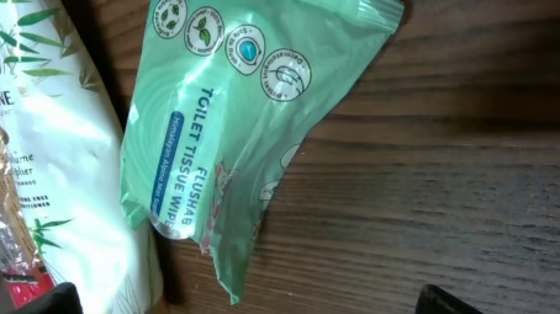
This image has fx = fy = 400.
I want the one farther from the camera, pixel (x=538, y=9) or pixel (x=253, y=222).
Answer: pixel (x=253, y=222)
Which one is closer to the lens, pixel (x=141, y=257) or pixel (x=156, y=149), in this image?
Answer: pixel (x=156, y=149)
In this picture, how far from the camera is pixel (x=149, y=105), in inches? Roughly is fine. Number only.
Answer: 5
